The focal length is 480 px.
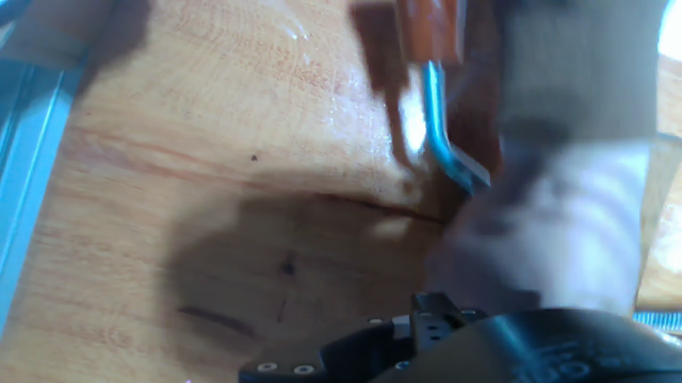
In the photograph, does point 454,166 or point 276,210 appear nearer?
point 454,166

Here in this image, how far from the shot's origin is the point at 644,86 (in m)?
0.209

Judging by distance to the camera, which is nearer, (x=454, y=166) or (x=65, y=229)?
(x=454, y=166)

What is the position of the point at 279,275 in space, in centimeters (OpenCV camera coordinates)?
(-5.2, 6.2, 36.7)

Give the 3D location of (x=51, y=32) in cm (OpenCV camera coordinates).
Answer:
(-18.9, -10.3, 30.8)

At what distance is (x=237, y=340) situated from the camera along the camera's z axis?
0.373 meters

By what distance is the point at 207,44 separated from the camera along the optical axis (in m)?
0.353

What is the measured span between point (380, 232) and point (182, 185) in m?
0.153

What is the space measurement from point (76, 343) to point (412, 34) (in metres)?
0.338

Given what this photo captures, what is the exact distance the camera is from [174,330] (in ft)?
1.224

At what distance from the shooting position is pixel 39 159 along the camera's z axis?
14.31 inches

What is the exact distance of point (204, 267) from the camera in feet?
1.207

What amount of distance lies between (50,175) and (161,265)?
107 mm

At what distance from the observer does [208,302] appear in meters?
0.370

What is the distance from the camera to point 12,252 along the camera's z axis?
0.371 m

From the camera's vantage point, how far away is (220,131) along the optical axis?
1.175ft

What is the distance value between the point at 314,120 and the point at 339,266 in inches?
4.39

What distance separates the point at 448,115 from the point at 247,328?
0.221 metres

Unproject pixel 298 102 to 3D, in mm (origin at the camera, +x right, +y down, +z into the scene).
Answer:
(-36, -67, 355)

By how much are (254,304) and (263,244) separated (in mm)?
48
